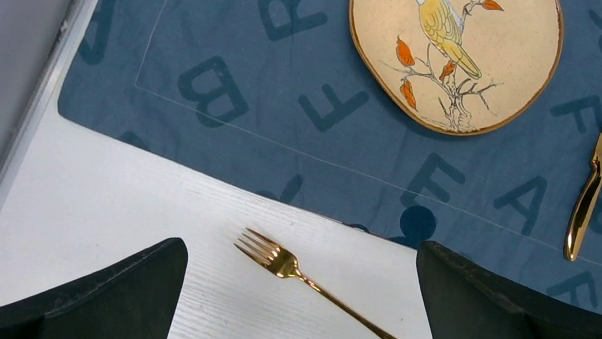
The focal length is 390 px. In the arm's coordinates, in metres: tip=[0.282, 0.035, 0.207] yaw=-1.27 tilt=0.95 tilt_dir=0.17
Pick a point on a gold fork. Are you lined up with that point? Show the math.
Gold fork: at (263, 250)
Where the gripper would land if lowered straight down: (269, 233)
Error right in the image ≈ -0.005 m
Error up in the image ≈ -0.015 m
Image right, in the arm's axes = (cos(yaw), sin(yaw)) = (cos(-1.27), sin(-1.27)) = (0.296, -0.955)
Image up, in the arm's axes = (-sin(yaw), cos(yaw)) = (0.955, 0.296)
Move = error right × image right + error up × image up = -0.005 × (0.296, -0.955) + (-0.015) × (0.955, 0.296) = (-0.016, 0.000) m
Target = tip + move = (0.282, 0.035) + (-0.016, 0.000) = (0.266, 0.035) m
Distance to move = √((-0.016)² + 0.000²) = 0.016 m
Lined up (within 0.02 m)? 0.016 < 0.02, so yes
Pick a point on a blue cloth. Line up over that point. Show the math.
Blue cloth: at (216, 63)
Where the gripper would land if lowered straight down: (269, 233)
Error right in the image ≈ -0.047 m
Error up in the image ≈ 0.145 m
Image right, in the arm's axes = (cos(yaw), sin(yaw)) = (cos(-1.27), sin(-1.27)) = (0.296, -0.955)
Image up, in the arm's axes = (-sin(yaw), cos(yaw)) = (0.955, 0.296)
Move = error right × image right + error up × image up = -0.047 × (0.296, -0.955) + 0.145 × (0.955, 0.296) = (0.125, 0.088) m
Target = tip + move = (0.282, 0.035) + (0.125, 0.088) = (0.407, 0.123) m
Distance to move = √(0.125² + 0.088²) = 0.153 m
Lined up before moving (within 0.02 m)? 0.153 ≥ 0.02, so no
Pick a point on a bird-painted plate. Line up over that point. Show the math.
Bird-painted plate: at (458, 35)
Where the gripper would land if lowered straight down: (269, 233)
Error right in the image ≈ 0.170 m
Error up in the image ≈ 0.183 m
Image right, in the arm's axes = (cos(yaw), sin(yaw)) = (cos(-1.27), sin(-1.27)) = (0.296, -0.955)
Image up, in the arm's axes = (-sin(yaw), cos(yaw)) = (0.955, 0.296)
Move = error right × image right + error up × image up = 0.170 × (0.296, -0.955) + 0.183 × (0.955, 0.296) = (0.225, -0.108) m
Target = tip + move = (0.282, 0.035) + (0.225, -0.108) = (0.507, -0.073) m
Distance to move = √(0.225² + (-0.108)²) = 0.250 m
Lined up before moving (within 0.02 m)? 0.250 ≥ 0.02, so no
